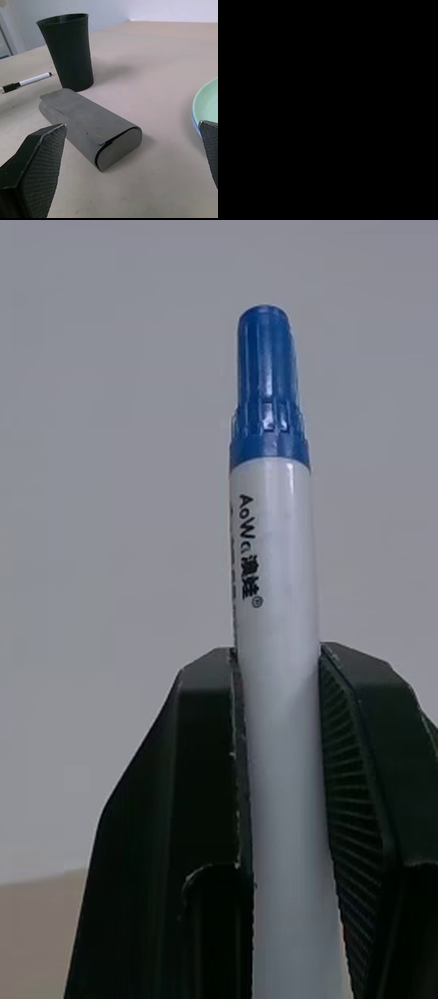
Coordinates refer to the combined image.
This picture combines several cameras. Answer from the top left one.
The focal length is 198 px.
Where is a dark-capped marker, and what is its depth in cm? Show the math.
Pixel: (25, 83)
Edges: (0, 91), (51, 73)
Size in the image = √((51 - 0)² + (91 - 73)²) = 54 px
Real size ≈ 10.9 cm
Distance = focal length × real size / size in the image = 198 × 10.9 / 54 = 40.0 cm
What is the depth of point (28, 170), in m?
0.062
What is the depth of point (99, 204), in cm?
16.7
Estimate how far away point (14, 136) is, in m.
0.272
